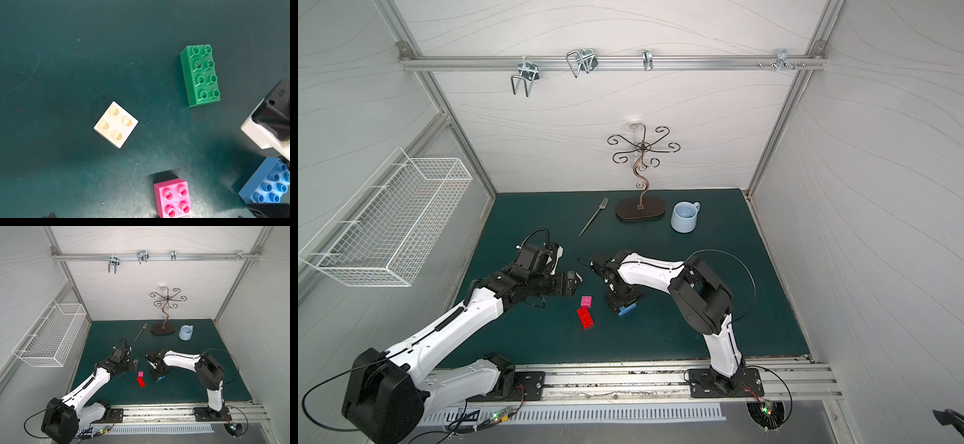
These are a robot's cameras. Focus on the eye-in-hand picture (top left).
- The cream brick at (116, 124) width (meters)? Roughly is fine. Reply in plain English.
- The cream brick at (116, 124) is approximately 0.03 meters in width.
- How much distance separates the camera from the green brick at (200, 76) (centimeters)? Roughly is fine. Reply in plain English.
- Along the camera's viewing axis, the green brick at (200, 76) is 21 centimeters out.
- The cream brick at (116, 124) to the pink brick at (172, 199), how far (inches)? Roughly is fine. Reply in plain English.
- From the cream brick at (116, 124) to the pink brick at (172, 199) it is 4 inches.
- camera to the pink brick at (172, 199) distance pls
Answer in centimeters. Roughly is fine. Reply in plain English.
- From the viewpoint of this photo, the pink brick at (172, 199) is 19 centimeters away.
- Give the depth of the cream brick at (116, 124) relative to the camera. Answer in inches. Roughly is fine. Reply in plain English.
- In this image, the depth of the cream brick at (116, 124) is roughly 7 inches.
